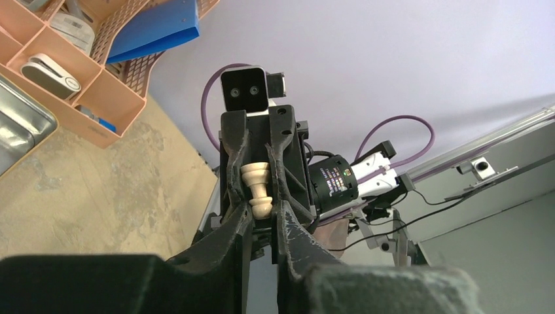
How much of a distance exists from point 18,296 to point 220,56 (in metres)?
0.705

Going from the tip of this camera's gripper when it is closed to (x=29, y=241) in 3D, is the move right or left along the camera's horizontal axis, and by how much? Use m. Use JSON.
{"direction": "left", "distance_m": 0.285}

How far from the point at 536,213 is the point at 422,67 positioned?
317.0 centimetres

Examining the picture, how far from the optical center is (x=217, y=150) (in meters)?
0.791

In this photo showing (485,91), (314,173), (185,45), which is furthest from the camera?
(485,91)

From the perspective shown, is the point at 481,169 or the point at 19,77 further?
the point at 481,169

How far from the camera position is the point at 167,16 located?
1.785ft

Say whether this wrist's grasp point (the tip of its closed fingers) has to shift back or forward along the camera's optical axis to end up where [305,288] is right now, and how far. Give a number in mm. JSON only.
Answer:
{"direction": "back", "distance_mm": 114}

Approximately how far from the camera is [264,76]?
262 millimetres

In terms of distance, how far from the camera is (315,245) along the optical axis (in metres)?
0.087

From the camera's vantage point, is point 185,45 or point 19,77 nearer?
point 19,77

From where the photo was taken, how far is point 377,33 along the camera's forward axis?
25.28 inches

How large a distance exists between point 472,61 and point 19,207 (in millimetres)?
888

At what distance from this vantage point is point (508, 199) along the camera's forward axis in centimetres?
286.5

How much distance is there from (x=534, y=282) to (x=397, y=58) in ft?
9.958

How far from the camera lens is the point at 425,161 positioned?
80.3 cm

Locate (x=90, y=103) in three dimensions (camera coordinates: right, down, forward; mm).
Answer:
(-314, -93, 458)

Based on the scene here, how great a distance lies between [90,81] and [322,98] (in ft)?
1.629

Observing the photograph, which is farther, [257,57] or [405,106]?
[405,106]

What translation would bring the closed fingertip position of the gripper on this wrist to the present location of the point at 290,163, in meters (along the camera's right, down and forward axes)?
(0.015, -0.022, 0.066)

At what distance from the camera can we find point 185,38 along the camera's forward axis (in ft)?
1.676

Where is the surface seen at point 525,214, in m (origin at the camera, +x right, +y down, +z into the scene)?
(2.493, 0.555, 2.842)

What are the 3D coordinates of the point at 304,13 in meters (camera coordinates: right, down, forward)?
(0.051, -0.328, 0.626)

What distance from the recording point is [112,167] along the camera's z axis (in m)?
0.477

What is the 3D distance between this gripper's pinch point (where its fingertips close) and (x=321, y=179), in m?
0.167

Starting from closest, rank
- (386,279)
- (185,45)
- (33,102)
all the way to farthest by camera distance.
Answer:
(386,279), (33,102), (185,45)

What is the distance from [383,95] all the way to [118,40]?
0.603 metres
